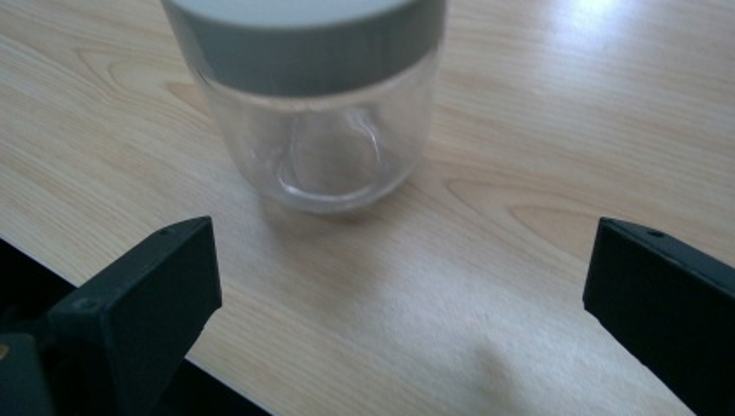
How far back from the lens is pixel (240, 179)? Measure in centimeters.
approximately 16.5 cm

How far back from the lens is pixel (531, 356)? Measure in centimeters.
approximately 12.4 cm

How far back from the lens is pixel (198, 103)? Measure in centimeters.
approximately 19.2 cm

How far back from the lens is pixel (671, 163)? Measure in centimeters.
approximately 16.7 cm

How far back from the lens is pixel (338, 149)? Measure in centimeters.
approximately 16.9 cm

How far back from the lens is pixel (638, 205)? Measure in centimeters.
approximately 15.5 cm

